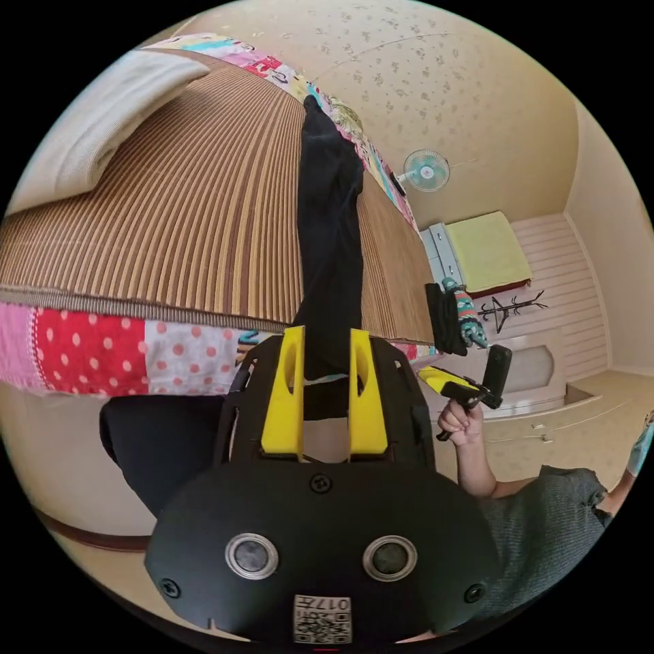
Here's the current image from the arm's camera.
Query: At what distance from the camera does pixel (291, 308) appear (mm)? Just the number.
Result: 246
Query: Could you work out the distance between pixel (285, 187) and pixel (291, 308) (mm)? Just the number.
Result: 234
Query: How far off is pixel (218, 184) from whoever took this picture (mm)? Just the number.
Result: 179
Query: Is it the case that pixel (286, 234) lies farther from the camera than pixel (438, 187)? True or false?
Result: False
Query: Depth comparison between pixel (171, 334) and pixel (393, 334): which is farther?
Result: pixel (393, 334)
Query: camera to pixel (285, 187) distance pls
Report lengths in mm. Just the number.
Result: 279
